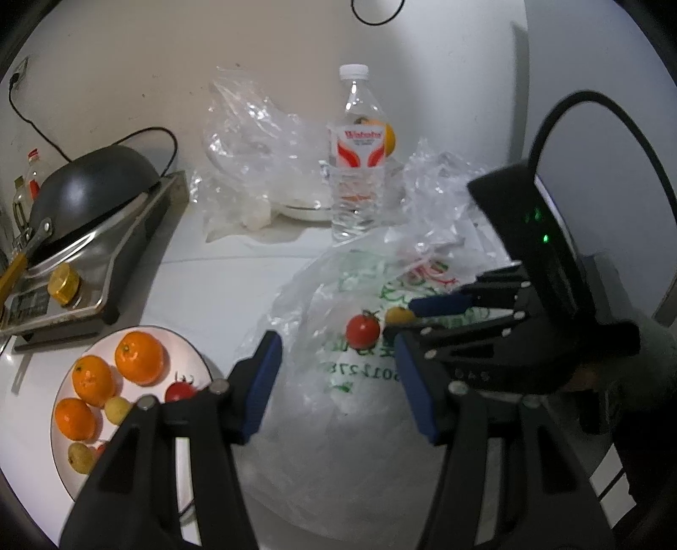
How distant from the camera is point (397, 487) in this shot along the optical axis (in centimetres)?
11.5

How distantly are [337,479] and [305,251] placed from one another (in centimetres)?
26.1

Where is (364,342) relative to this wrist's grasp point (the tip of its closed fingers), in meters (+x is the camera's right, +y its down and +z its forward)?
(0.022, 0.019, 0.065)

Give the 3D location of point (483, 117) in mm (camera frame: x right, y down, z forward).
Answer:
(447, -472, 589)

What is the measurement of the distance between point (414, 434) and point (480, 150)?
0.811 meters

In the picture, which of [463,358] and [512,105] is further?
[512,105]

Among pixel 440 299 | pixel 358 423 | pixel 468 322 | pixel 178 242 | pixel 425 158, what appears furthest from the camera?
pixel 178 242

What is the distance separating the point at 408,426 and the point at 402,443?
0.045 feet

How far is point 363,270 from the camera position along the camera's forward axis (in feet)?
0.758

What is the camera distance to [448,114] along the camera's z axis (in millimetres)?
567

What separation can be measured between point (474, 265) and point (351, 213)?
15.1 cm

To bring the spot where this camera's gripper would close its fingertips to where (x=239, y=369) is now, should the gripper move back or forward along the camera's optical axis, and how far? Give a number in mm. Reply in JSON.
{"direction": "back", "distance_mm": 41}

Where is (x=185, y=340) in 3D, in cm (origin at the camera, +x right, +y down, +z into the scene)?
(-11.5, 5.2, 16.9)

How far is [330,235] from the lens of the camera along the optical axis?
14.24 inches

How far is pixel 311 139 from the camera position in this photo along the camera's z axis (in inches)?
11.52

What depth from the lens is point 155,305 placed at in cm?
24.4

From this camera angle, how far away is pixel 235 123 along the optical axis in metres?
0.243

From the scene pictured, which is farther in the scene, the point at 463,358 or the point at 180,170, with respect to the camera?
the point at 180,170

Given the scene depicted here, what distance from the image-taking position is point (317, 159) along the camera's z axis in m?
0.312

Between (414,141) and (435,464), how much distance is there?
680mm

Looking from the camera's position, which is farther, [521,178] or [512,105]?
[512,105]

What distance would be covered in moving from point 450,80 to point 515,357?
0.732 meters

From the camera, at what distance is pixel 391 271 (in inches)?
9.24

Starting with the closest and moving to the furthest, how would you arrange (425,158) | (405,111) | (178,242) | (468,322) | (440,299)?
(440,299) → (468,322) → (425,158) → (178,242) → (405,111)

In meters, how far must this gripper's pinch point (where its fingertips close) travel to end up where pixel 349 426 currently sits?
0.072

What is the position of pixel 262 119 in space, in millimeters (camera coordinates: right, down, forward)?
(-78, -162, 232)

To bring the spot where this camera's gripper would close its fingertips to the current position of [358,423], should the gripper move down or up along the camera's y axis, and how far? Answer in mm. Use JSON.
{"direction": "down", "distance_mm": 67}
